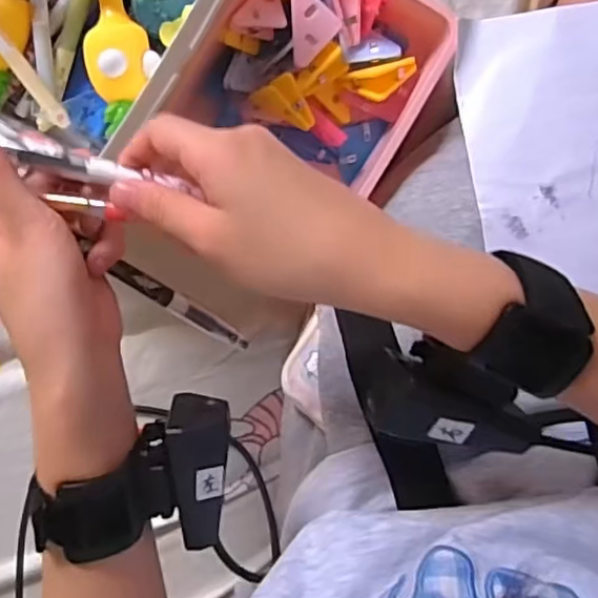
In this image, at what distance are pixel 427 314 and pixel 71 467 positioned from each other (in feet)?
0.55

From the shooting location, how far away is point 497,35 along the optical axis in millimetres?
403

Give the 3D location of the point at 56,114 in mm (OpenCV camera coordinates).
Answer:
(-158, -120, 398)

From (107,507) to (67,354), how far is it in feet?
0.24

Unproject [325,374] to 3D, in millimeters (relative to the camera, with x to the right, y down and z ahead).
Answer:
(13, 42, 407)

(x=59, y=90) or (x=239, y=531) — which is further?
(x=239, y=531)

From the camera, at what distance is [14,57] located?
380 millimetres

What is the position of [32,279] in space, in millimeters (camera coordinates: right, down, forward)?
(-117, -10, 278)

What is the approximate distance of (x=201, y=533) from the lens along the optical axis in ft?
1.11

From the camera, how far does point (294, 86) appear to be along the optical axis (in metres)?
0.42

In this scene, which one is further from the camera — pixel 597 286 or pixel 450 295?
pixel 597 286

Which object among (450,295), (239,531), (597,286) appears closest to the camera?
(450,295)

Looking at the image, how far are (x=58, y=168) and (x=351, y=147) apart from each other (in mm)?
225

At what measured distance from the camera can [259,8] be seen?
410 mm

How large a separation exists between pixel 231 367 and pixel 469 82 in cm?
25.6

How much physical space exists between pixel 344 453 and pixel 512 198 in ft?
0.57

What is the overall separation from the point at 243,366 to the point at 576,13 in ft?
1.05

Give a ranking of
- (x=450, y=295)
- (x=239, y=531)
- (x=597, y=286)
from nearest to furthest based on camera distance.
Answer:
(x=450, y=295), (x=597, y=286), (x=239, y=531)

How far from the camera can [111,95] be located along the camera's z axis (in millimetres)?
393

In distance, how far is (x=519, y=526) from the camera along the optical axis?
318 mm

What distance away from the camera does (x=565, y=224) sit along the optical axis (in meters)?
0.39

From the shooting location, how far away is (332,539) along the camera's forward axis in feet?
1.14
